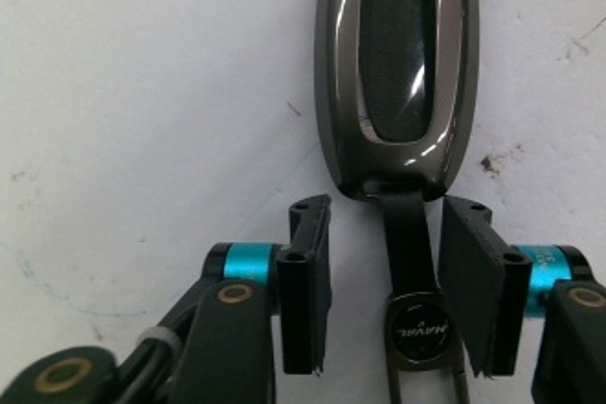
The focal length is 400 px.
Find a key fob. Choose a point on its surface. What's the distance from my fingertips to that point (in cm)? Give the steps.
Where the fingertips would meet: at (381, 235), depth ≈ 11.4 cm
Key fob: at (397, 39), depth ≈ 10.0 cm
Forward = object depth − fingertip depth = 10.0 − 11.4 = -1.4 cm
Right of the fingertips ≈ 0.3 cm
Down from the fingertips ≈ -5.0 cm
Straight-line distance = √(forward² + right² + down²) = √((-1.4)² + 0.3² + (-5.0)²) = 5.2 cm
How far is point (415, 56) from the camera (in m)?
0.099
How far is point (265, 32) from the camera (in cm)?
11.7
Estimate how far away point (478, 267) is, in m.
0.075
